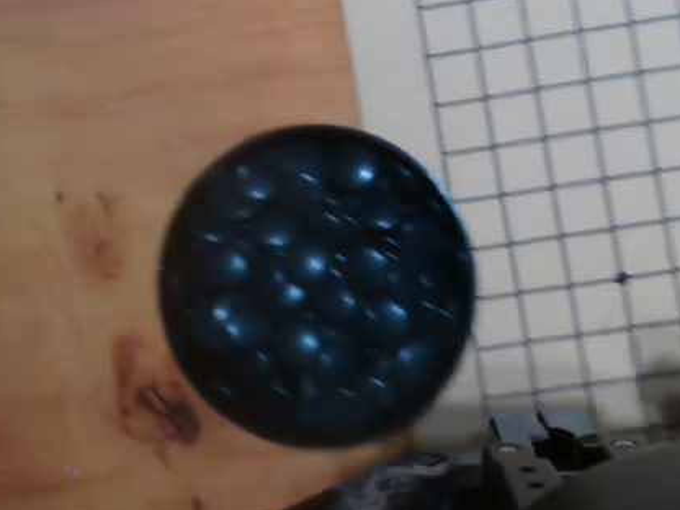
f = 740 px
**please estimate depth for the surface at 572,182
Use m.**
Around 0.33 m

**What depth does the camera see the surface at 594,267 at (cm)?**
Around 33 cm

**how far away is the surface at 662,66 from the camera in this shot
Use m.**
Around 0.33 m

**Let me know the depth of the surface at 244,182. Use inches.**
Around 12 in

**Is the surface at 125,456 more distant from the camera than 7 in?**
Yes

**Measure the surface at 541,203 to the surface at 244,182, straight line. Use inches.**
Around 5 in

